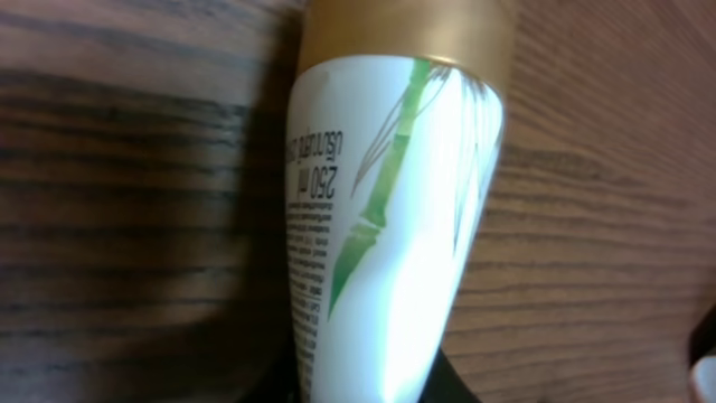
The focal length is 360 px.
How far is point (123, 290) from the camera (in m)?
0.08
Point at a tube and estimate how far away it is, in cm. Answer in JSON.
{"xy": [396, 108], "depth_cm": 5.9}
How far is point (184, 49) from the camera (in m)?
0.09
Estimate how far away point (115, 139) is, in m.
0.08
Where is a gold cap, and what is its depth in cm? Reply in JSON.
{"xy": [455, 33], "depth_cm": 6.1}
